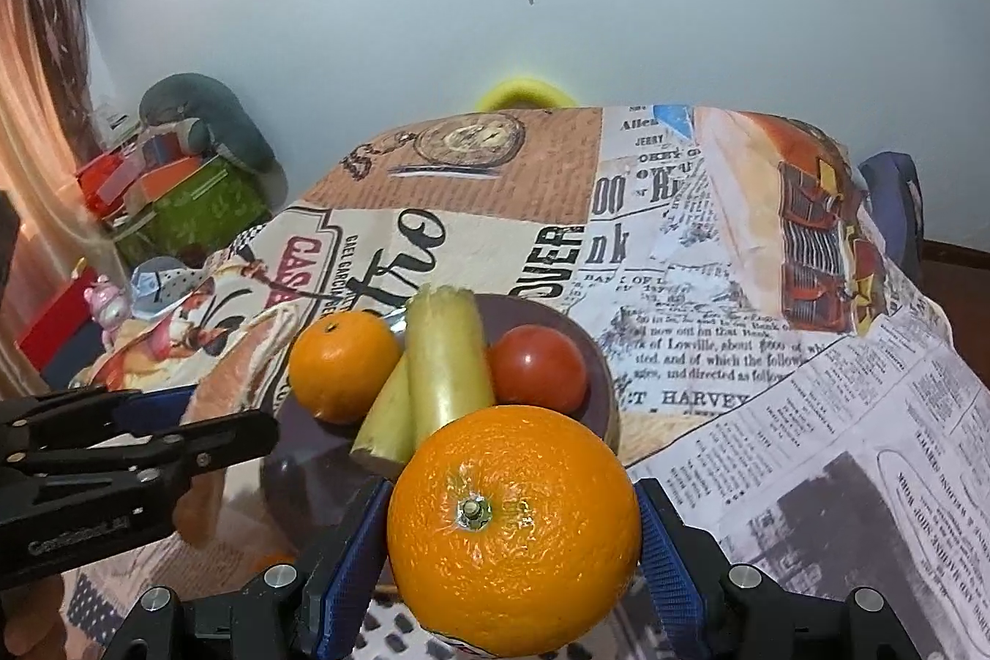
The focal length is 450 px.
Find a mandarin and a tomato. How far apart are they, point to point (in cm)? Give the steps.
Mandarin: pixel (511, 514), depth ≈ 9.0 cm
Tomato: pixel (535, 365), depth ≈ 20.1 cm
Gap in the image plane ≈ 3.5 cm
Depth gap = 20.1 - 9.0 = 11.1 cm
Distance = √(gap in the image plane² + depth gap²) = √(3.5² + 11.1²) = 11.6 cm
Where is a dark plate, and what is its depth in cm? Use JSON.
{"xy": [312, 478], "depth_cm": 22.6}
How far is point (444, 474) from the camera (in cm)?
9.8
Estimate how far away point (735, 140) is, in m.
0.364
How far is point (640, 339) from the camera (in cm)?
26.1
